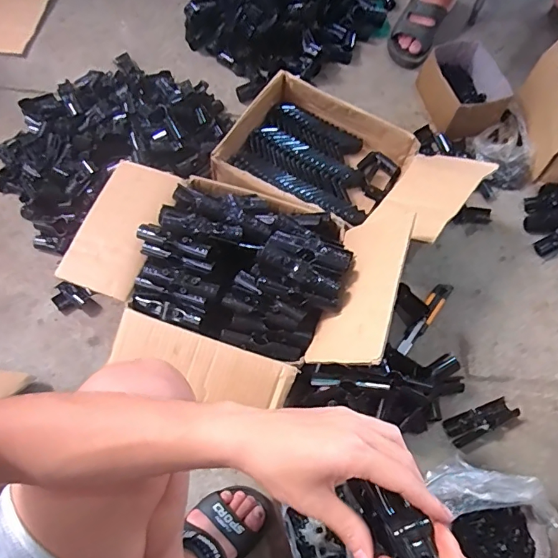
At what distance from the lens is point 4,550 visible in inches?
16.15

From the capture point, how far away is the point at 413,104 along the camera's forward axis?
3.840ft

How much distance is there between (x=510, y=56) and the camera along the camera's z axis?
4.197 feet

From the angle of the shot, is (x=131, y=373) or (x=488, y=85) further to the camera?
(x=488, y=85)

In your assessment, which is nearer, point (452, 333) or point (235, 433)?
point (235, 433)

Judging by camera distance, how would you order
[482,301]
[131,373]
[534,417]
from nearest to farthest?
[131,373], [534,417], [482,301]

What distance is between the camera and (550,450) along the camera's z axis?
0.809 m

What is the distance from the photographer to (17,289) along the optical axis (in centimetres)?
88.3

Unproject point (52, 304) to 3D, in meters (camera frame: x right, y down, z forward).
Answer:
(-0.448, 0.052, 0.867)

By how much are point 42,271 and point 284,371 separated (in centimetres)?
54.7

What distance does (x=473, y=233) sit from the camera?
1.019m

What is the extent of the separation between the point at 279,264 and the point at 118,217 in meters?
0.311

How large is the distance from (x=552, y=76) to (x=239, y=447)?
3.649ft

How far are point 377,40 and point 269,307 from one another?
88.2cm

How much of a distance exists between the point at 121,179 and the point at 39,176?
237 millimetres

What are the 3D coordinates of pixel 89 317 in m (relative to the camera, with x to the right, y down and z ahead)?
(-0.372, 0.076, 0.866)

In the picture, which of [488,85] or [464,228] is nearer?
[464,228]

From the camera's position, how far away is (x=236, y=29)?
116.7 centimetres

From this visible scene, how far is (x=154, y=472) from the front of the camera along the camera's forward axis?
357mm

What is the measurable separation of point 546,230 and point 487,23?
70.1cm

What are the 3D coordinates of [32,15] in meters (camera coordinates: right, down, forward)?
(-0.620, -0.656, 1.170)

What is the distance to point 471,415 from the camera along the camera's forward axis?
828mm

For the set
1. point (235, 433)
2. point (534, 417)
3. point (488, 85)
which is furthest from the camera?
point (488, 85)
